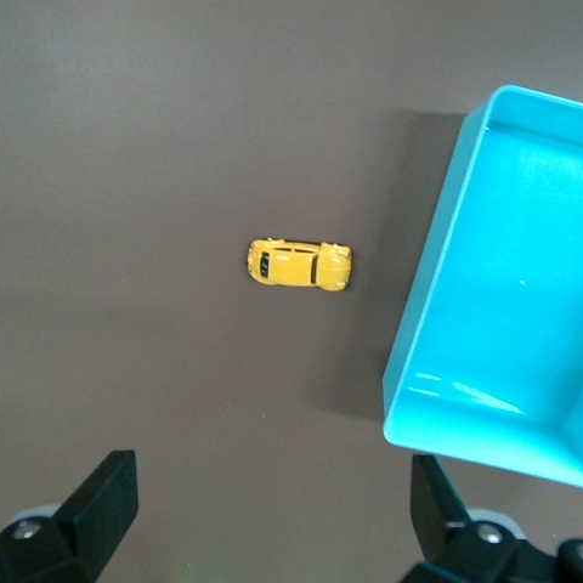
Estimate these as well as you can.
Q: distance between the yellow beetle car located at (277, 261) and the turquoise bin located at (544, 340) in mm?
306
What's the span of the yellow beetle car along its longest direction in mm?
104
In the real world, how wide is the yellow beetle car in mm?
44
